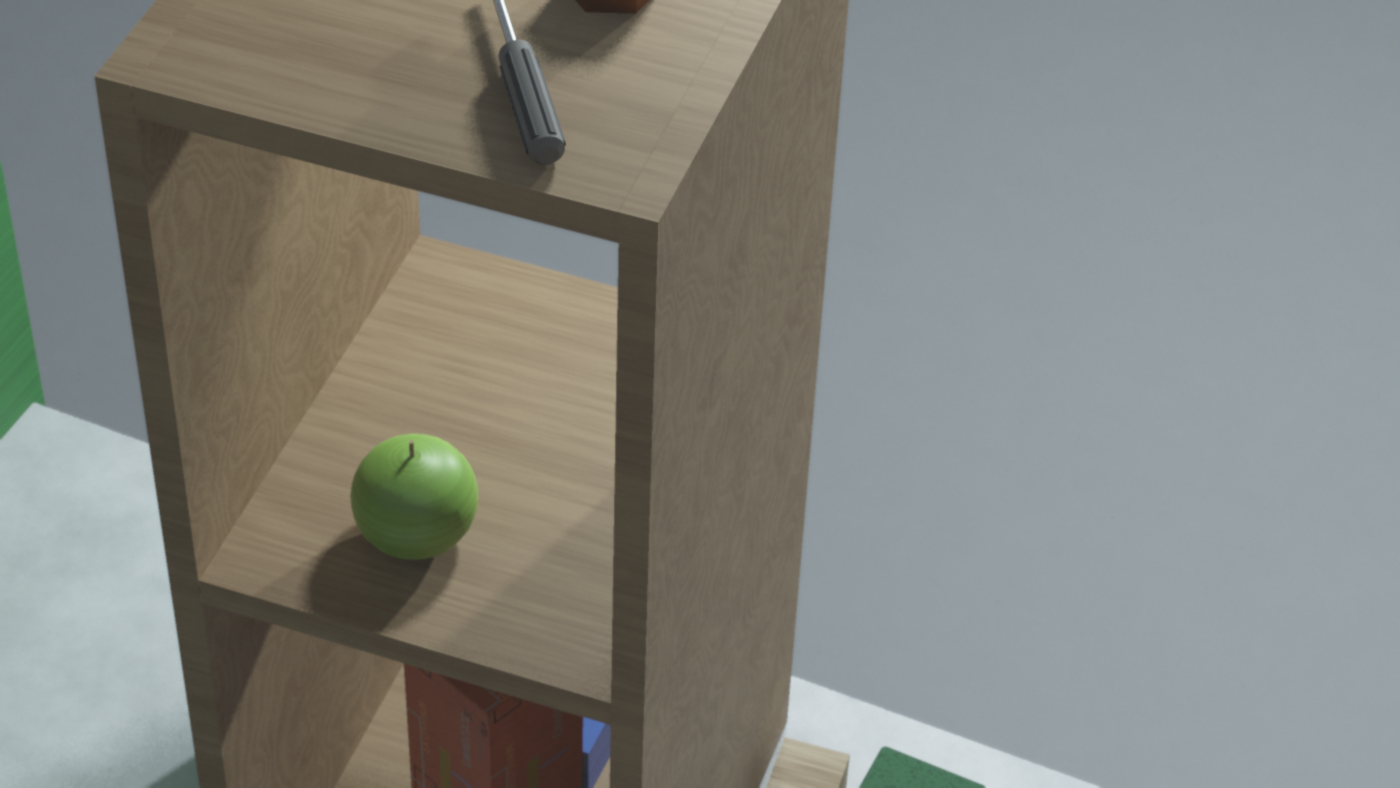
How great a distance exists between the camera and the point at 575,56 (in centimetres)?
124.0

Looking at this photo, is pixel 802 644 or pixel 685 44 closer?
pixel 685 44

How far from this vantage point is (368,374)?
1.546 metres

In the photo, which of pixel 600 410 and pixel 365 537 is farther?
pixel 600 410

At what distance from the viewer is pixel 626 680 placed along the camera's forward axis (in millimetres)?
1375

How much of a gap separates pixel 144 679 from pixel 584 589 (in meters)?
0.483

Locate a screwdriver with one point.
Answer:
[529,95]

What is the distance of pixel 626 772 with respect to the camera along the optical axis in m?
1.425

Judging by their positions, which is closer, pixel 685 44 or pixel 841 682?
pixel 685 44

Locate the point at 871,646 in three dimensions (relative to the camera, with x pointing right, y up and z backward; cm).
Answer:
(17.6, -25.9, -296.0)

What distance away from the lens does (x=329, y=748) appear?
1.712 m

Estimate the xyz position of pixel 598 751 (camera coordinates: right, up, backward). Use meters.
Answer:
(-0.061, -0.215, -1.734)

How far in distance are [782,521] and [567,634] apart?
0.737 ft

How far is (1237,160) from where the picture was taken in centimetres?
352.8

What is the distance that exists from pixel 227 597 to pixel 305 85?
328 mm

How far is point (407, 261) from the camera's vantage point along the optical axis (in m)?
1.611

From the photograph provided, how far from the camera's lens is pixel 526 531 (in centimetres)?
147.0

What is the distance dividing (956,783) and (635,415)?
581mm
